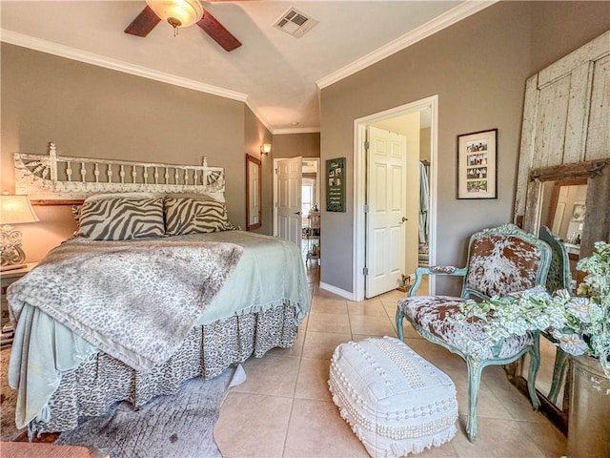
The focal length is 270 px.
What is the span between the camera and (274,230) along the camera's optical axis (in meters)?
5.70

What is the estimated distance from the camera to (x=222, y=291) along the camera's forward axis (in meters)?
1.70

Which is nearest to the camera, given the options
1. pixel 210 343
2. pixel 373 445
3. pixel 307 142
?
pixel 373 445

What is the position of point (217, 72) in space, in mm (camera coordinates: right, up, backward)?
(-1032, 1855, -3221)

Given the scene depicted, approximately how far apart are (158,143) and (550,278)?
390cm

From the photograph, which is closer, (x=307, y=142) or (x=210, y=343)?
(x=210, y=343)

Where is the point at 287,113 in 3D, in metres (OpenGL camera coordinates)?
(-0.31, 2.01, -4.71)

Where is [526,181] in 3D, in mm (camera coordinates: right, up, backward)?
(1489, 317, -1829)

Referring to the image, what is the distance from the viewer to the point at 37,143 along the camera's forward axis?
8.54 feet

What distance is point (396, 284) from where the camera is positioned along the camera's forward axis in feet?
12.1

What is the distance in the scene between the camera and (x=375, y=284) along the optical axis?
338 centimetres

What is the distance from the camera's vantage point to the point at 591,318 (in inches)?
37.0

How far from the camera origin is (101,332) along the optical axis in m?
1.32

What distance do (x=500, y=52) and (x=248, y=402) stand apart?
2.92 metres

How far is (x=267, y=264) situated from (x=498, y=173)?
5.99ft

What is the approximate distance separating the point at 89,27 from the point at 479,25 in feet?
10.7

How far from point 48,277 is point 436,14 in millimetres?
3151

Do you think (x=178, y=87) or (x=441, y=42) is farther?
(x=178, y=87)

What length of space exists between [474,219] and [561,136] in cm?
77

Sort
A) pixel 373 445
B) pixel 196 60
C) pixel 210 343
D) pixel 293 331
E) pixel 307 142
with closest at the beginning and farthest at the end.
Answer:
1. pixel 373 445
2. pixel 210 343
3. pixel 293 331
4. pixel 196 60
5. pixel 307 142

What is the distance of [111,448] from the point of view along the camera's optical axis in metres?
1.27

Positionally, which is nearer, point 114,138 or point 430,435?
point 430,435

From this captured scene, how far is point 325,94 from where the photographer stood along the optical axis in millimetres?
3518
